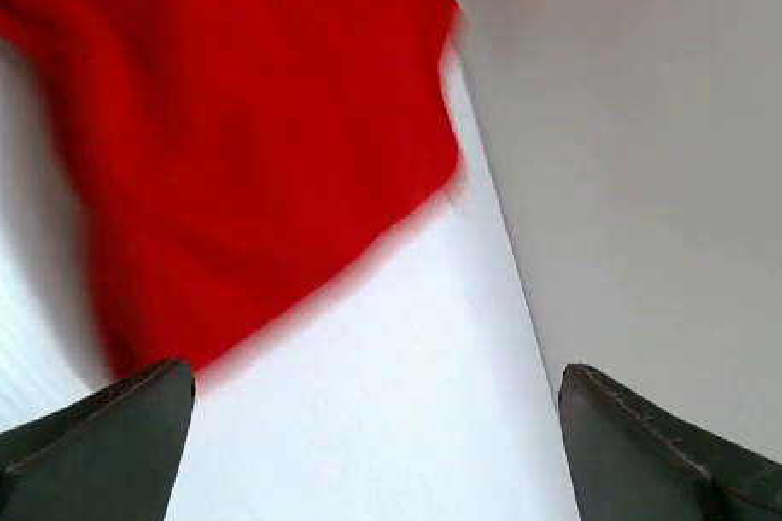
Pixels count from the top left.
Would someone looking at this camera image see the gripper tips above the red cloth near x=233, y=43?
No.
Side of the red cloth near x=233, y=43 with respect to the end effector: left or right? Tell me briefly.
Left, no doubt.
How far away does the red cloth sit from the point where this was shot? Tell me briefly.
It's 231mm away.
